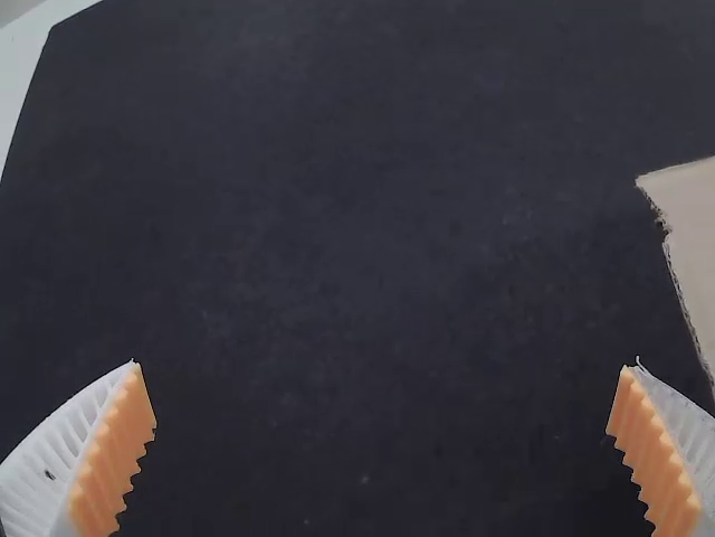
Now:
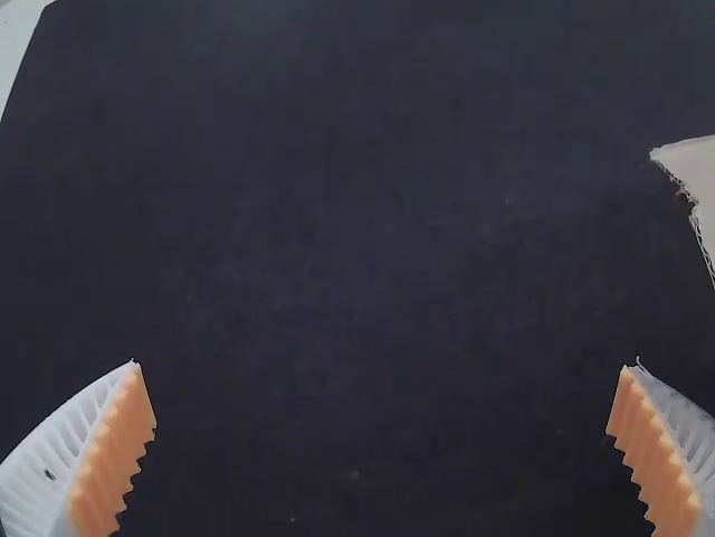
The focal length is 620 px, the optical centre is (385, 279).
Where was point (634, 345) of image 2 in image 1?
[626, 356]
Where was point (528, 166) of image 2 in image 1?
[526, 187]
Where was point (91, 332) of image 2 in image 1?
[105, 346]
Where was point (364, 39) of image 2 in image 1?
[368, 65]
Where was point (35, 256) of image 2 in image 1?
[48, 272]
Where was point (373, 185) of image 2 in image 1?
[378, 206]
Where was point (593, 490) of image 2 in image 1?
[589, 492]
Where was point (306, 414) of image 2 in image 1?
[316, 423]
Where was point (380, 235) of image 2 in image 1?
[385, 254]
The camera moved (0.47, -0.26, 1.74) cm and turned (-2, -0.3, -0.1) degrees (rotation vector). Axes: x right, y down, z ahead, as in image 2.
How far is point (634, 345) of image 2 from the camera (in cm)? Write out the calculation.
In image 1: (626, 356)
Lens distortion: too large to triangulate
Estimated depth: about 27.9 cm
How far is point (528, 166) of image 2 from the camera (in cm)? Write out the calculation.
In image 1: (526, 187)
Lens distortion: small
Corrected for the turn = (526, 187) rotated by (2, 0.3, 0.1) degrees = (530, 165)
Shift in x = 530 - 528 = 2 px, too small to triangulate
Estimated depth: about 34.2 cm
